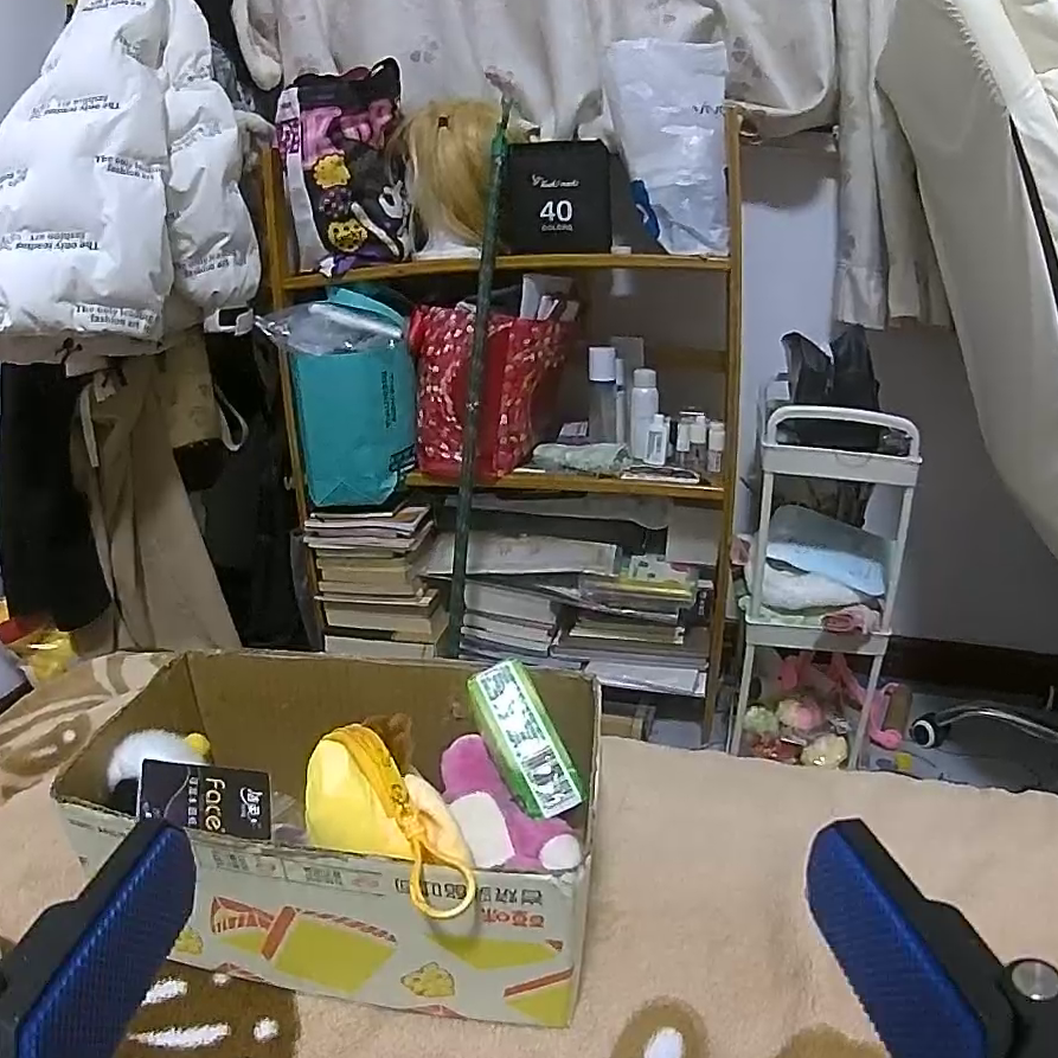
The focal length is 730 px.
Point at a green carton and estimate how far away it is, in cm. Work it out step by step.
Location: (526, 742)
Edges: (486, 668), (562, 814)
Size in pixels = √((562 - 486)² + (814 - 668)²) = 165 px
Real size ≈ 7.5 cm
Depth = focal length × real size / size in pixels = 730 × 7.5 / 165 = 33.2 cm
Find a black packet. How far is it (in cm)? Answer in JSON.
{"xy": [204, 801], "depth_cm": 31.5}
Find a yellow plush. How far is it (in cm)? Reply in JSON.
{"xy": [376, 795], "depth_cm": 27.3}
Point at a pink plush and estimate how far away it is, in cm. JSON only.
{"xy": [494, 819], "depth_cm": 31.6}
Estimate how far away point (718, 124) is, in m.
0.796
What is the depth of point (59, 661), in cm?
112.5
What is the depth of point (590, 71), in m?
0.870
